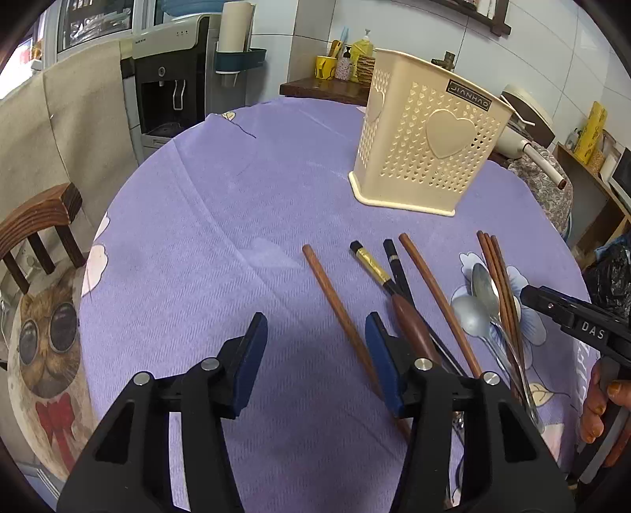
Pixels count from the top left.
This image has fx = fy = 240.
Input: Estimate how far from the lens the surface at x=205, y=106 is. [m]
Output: about 0.585 metres
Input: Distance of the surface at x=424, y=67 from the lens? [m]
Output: about 0.132 metres
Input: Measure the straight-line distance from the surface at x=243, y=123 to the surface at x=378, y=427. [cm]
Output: about 41.7 centimetres
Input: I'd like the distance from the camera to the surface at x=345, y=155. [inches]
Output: about 12.3 inches
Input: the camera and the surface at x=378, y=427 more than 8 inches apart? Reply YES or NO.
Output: NO
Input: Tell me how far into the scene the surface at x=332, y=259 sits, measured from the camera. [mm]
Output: about 190 millimetres
